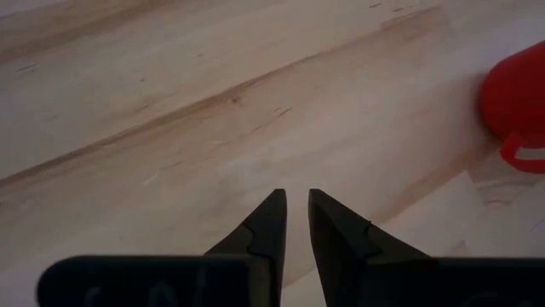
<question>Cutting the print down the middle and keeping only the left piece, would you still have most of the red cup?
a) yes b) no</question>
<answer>b) no</answer>
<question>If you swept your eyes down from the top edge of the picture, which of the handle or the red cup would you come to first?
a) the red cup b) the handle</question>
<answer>a) the red cup</answer>
